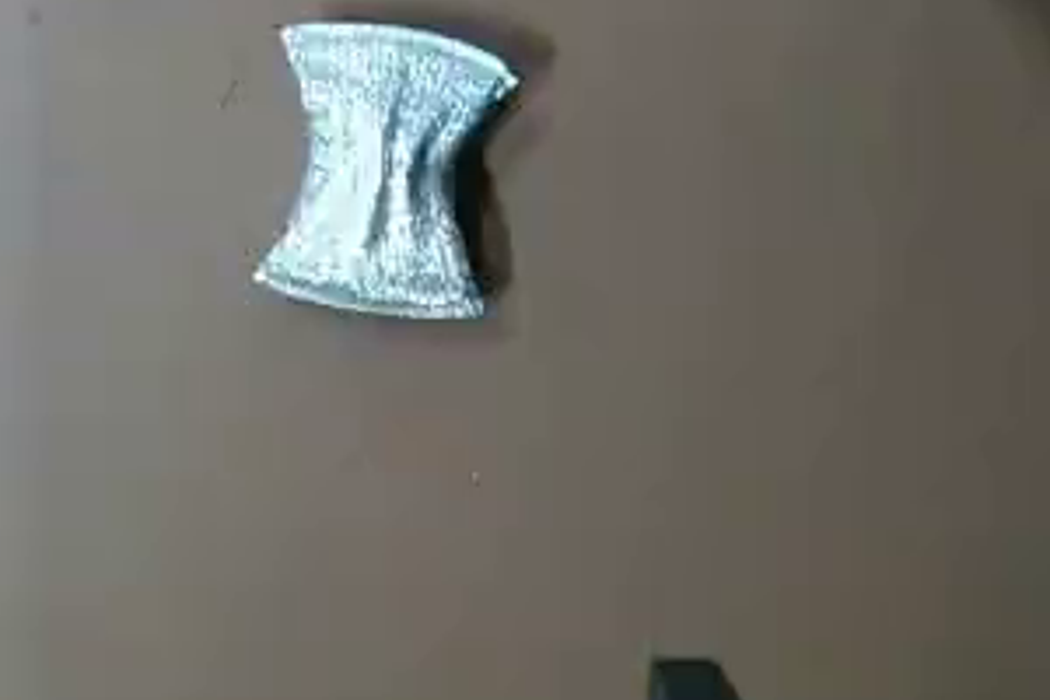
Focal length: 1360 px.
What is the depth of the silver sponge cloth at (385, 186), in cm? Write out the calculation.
Actual size ≈ 12.0 cm
Opposite edges: (371, 313), (404, 28)
Size in the image = √((404 − 371)² + (313 − 28)²) = 287 px
Distance from the camera = focal length × actual size ÷ size in the image = 1360 × 12.0 ÷ 287 = 56.9 cm
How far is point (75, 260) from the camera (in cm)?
58.6
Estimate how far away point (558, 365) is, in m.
0.589
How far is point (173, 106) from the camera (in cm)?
57.1
